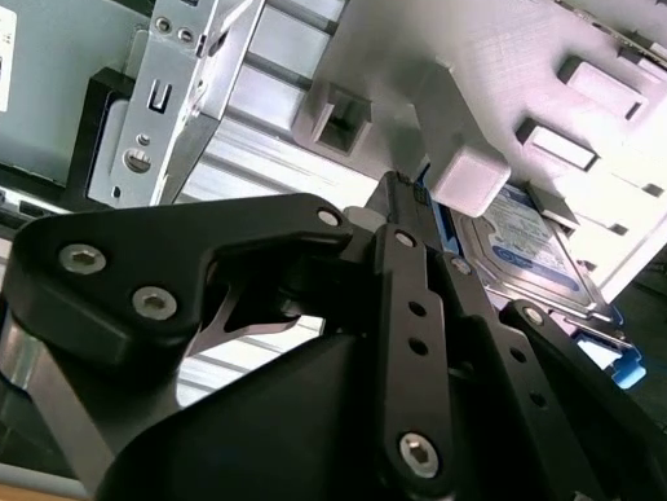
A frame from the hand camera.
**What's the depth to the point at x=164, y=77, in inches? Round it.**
roughly 7 in

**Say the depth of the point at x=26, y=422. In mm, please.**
roughly 86 mm

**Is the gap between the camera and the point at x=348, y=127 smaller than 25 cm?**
no

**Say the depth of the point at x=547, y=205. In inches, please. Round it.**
roughly 14 in

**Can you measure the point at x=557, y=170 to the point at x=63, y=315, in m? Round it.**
roughly 0.36 m

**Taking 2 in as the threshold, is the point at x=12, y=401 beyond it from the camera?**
yes

